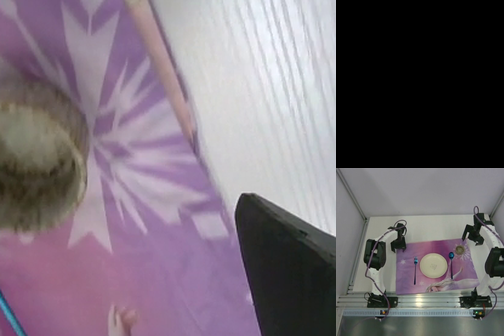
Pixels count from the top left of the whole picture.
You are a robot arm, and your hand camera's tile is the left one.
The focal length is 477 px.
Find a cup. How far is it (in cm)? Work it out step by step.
Location: (11, 156)
Opposite edges: (12, 78), (12, 231)
Size in the image = 231 - 78 = 153 px
Real size ~ 7.6 cm
Depth = focal length * real size / size in the image = 477 * 7.6 / 153 = 23.7 cm
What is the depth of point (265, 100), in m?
0.235
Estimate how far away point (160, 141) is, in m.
0.248
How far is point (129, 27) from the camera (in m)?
0.222
